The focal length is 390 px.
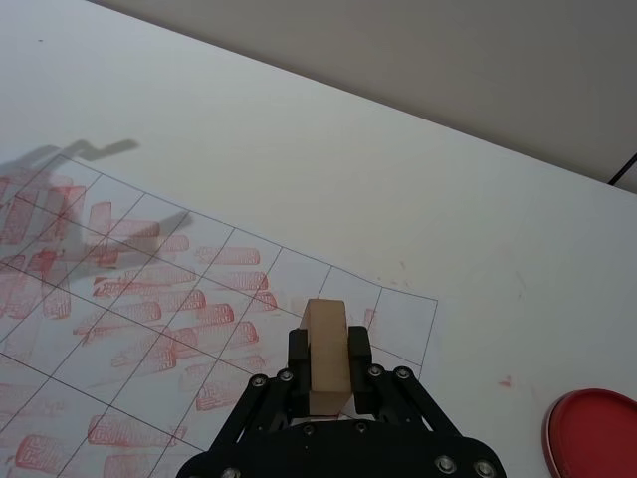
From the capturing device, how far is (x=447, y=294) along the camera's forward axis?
246mm

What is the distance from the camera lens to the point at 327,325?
0.551ft

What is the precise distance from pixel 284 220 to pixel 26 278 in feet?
0.49

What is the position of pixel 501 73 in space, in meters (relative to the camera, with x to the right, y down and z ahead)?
(0.146, -0.131, 0.307)

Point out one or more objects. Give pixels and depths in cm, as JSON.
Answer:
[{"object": "stamp", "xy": [325, 353], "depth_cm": 15.9}]

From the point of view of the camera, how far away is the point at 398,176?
30.1cm

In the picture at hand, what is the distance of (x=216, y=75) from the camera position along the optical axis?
1.139 feet

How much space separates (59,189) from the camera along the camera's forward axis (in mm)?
254

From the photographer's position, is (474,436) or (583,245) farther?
(583,245)

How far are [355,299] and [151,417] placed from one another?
0.403 ft

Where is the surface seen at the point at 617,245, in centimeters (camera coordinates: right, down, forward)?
(22.2, 0.5, 28.5)

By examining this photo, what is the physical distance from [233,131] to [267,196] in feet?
0.24

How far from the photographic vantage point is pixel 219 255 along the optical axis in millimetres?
239

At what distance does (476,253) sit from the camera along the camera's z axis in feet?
0.88

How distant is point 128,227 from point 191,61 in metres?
0.19

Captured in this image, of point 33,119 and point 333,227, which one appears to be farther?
point 33,119

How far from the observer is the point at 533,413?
0.21 metres

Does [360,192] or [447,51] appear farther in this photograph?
[447,51]
